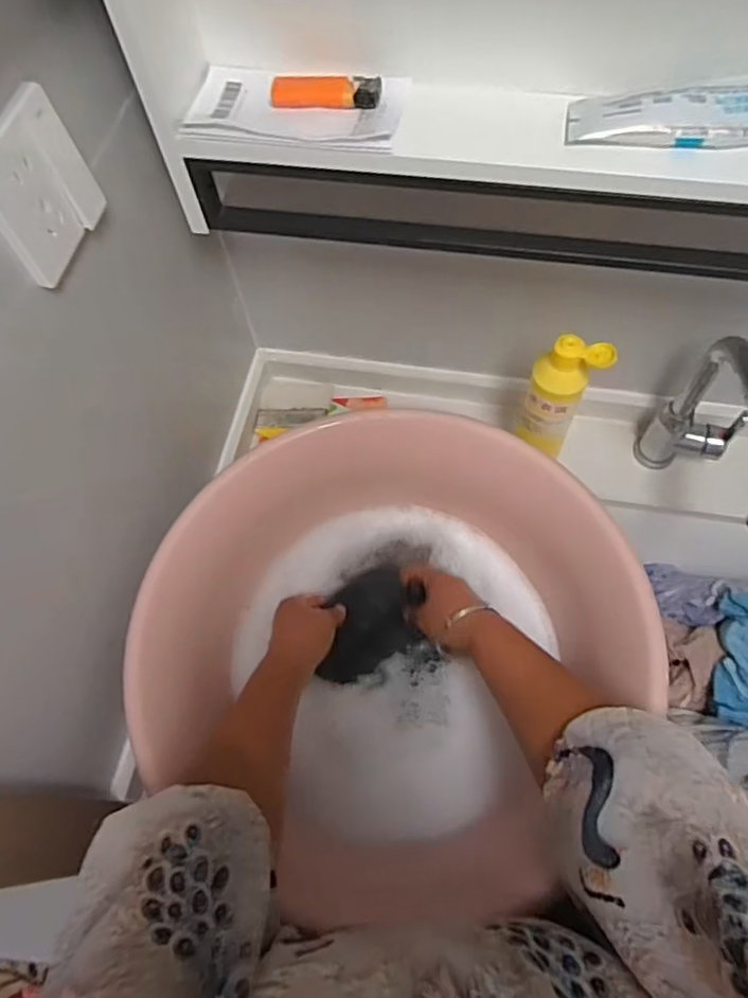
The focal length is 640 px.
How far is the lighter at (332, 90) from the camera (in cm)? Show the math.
Opposite edges: (269, 92), (381, 93)
Physical size ≈ 8.3 cm
Apparent size = sqrt((381 - 269)^2 + (93 - 92)^2) = 112 px
Distance from the camera = focal length * physical size / apparent size = 640 * 8.3 / 112 = 47.4 cm
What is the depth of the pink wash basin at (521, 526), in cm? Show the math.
Opposite edges: (123, 668), (668, 668)
Physical size ≈ 50.4 cm
Apparent size = 668 - 123 = 545 px
Distance from the camera = focal length * physical size / apparent size = 640 * 50.4 / 545 = 59.2 cm
